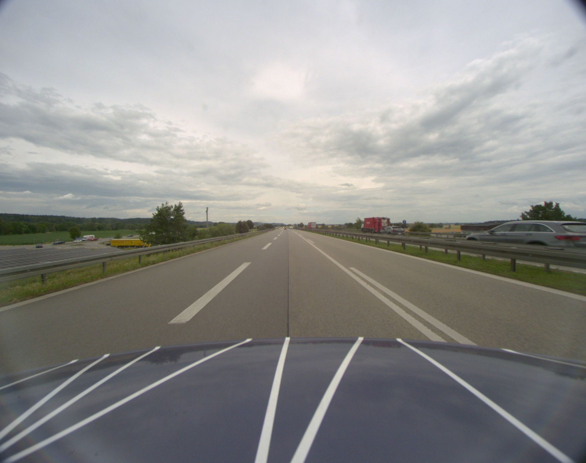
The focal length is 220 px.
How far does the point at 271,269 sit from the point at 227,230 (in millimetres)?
35169

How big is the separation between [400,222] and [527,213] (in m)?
26.8

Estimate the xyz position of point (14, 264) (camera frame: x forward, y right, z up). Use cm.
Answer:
(4216, -5590, -670)

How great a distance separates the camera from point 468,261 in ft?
30.5

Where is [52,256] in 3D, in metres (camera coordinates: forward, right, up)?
(50.45, -57.57, -6.00)

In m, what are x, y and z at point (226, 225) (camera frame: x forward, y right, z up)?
(42.20, -13.16, 1.19)

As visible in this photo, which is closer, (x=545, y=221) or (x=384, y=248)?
(x=384, y=248)

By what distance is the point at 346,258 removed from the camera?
1073cm

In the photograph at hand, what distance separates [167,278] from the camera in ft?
24.2

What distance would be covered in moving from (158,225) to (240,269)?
19812 mm

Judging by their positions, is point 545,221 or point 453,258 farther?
point 545,221

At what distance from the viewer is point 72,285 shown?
20.7ft

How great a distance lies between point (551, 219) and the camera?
4194cm

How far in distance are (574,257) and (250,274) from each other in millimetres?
9496

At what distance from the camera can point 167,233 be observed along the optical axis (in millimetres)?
24104

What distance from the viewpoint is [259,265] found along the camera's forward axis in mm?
9507

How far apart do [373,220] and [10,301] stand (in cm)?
4657

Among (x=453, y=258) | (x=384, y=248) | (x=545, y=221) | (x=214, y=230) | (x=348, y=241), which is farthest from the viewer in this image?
(x=545, y=221)

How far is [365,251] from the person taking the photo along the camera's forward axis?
1320 cm

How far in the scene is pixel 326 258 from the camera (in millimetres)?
10955

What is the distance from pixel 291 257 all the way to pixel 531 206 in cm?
5973

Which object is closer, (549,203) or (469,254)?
(469,254)

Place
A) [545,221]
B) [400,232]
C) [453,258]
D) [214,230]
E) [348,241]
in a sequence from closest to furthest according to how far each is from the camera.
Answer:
[453,258] → [348,241] → [400,232] → [214,230] → [545,221]
